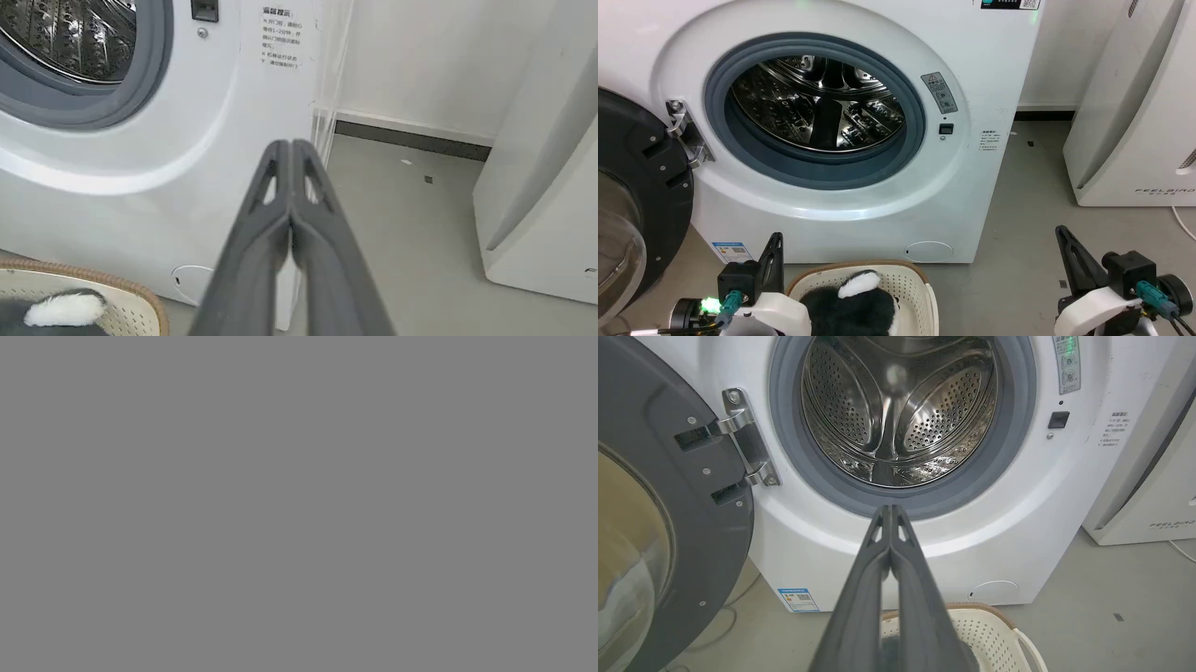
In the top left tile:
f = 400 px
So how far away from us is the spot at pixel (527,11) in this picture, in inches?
Approximately 28.2 inches.
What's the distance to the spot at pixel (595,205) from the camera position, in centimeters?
Looks like 53.2 centimeters.
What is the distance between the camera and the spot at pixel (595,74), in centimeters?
Depth: 45.9 centimeters.
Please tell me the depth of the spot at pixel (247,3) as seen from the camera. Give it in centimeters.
The camera is 28.3 centimeters from the spot at pixel (247,3).
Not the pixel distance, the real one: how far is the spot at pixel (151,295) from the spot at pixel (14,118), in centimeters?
It's about 26.7 centimeters.
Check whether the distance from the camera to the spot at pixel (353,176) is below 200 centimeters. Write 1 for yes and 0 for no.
1
